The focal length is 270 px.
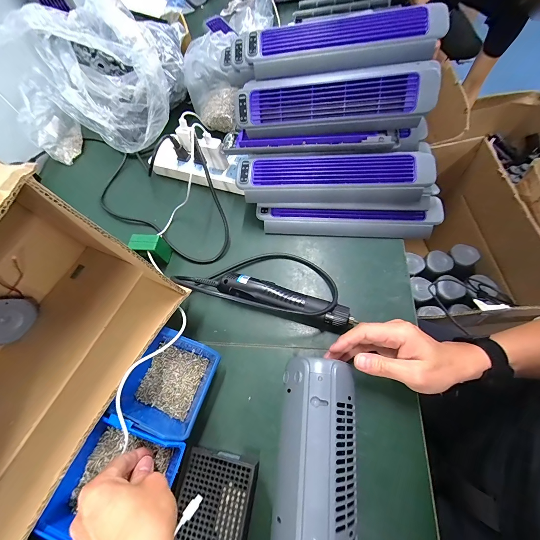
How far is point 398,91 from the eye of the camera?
0.389 metres

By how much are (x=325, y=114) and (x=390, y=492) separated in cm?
51.8

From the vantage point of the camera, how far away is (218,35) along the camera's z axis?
2.150 ft

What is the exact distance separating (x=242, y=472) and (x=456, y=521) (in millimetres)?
335

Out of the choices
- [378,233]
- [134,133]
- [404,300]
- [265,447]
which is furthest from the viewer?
[134,133]

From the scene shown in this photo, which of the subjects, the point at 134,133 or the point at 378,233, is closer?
the point at 378,233

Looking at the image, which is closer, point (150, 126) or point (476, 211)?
point (150, 126)

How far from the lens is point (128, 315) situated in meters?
0.413

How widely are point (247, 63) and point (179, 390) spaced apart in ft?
1.750

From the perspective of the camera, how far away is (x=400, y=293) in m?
0.408

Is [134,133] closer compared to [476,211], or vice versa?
[134,133]

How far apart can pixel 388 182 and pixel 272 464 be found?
1.374 feet

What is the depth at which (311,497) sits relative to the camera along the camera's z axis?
0.822 feet

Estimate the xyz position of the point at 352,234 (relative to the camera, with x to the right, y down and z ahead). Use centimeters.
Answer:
(14.2, -6.1, 46.1)

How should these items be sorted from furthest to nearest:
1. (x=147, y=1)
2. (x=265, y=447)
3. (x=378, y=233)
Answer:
1. (x=147, y=1)
2. (x=378, y=233)
3. (x=265, y=447)

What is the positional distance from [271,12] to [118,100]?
53.3 cm

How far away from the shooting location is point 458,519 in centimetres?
39.1

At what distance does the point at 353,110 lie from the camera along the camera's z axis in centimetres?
41.5

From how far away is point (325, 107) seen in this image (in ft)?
1.376

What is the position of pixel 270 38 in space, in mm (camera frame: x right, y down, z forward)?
(0, -373, 432)

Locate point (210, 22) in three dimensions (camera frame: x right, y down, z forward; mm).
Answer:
(-183, -755, 818)

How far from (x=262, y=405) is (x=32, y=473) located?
27.6cm

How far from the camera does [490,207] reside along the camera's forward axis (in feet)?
2.558
